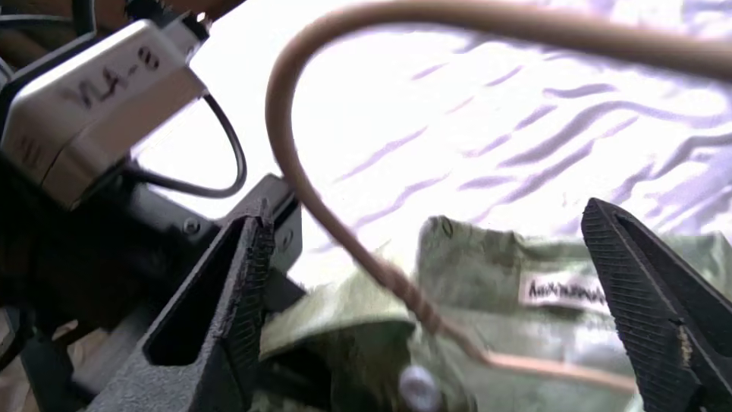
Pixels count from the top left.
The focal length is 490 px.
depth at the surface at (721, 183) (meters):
0.45
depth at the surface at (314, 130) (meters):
0.59
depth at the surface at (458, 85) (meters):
0.57
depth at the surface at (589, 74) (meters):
0.53
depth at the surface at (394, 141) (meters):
0.56
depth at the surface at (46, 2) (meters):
1.28
